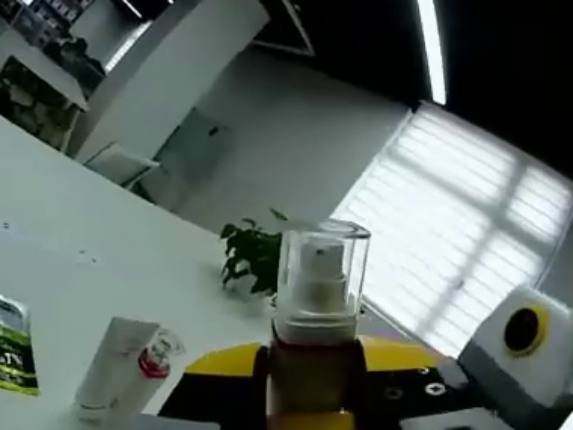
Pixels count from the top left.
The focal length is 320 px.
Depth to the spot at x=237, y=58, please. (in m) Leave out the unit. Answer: 3.99
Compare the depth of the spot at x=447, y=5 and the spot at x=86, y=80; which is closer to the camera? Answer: spot at x=447, y=5
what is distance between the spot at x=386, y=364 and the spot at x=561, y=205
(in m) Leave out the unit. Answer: 2.89
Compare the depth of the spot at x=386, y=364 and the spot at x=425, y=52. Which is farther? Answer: spot at x=425, y=52
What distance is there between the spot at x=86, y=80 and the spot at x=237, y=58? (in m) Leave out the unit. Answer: 2.10
